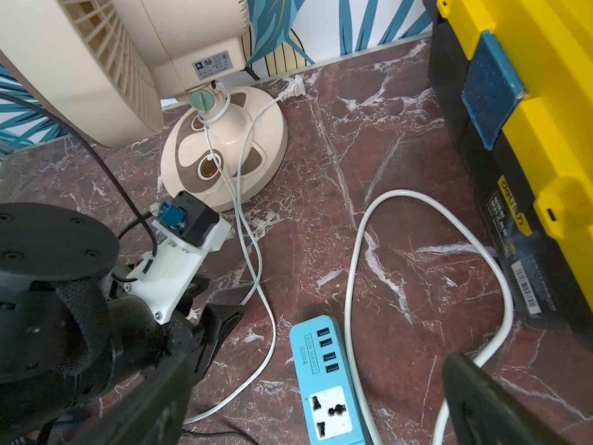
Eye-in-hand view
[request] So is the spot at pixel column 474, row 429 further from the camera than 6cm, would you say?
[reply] yep
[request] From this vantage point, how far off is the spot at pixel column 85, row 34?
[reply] The camera is separated from the spot at pixel column 85, row 34 by 18.7cm.
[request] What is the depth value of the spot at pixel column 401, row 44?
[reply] The spot at pixel column 401, row 44 has a depth from the camera of 40.9cm.
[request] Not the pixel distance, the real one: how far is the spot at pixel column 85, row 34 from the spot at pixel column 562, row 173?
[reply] A string stretched from the spot at pixel column 85, row 34 to the spot at pixel column 562, row 173 would measure 31.3cm.
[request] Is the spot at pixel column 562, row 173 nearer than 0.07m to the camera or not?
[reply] nope
